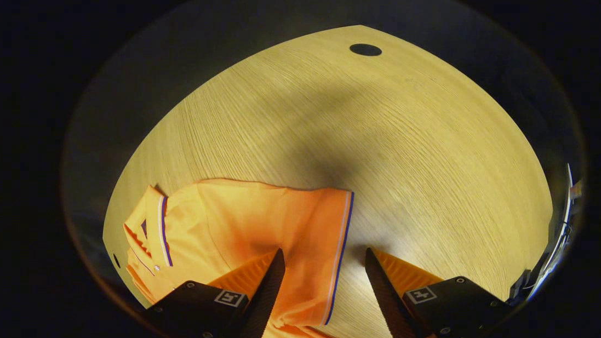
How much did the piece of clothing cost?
Can't tell from the photo
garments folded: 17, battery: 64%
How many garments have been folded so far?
17 garments
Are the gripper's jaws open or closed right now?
Open
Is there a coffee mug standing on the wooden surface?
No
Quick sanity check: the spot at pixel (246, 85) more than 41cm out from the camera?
no
